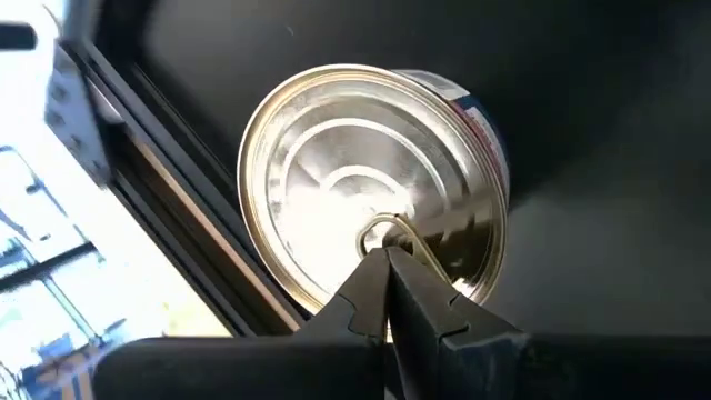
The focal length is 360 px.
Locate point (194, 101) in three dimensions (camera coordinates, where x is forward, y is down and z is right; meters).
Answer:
(0.192, -0.055, -0.087)

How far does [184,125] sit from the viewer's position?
202 millimetres

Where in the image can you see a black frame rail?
(167, 211)

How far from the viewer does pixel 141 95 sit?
201 millimetres

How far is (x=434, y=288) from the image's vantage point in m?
0.077

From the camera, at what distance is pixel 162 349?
1.33 inches

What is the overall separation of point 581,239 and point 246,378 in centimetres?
13.4

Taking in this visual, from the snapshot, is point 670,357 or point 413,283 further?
point 413,283

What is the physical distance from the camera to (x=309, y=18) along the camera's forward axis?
14.5 cm

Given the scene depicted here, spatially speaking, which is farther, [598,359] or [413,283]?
[413,283]

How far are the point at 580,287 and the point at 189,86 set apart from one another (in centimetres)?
20.5

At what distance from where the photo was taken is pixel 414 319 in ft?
0.242

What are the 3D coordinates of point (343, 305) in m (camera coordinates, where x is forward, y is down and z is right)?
(0.069, 0.019, -0.003)

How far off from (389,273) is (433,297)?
0.016 meters

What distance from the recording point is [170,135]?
0.656 ft

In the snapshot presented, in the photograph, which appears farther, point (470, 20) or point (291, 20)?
point (291, 20)

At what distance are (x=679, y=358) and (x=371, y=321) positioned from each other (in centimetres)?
4.1

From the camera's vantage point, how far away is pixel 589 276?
0.439 ft
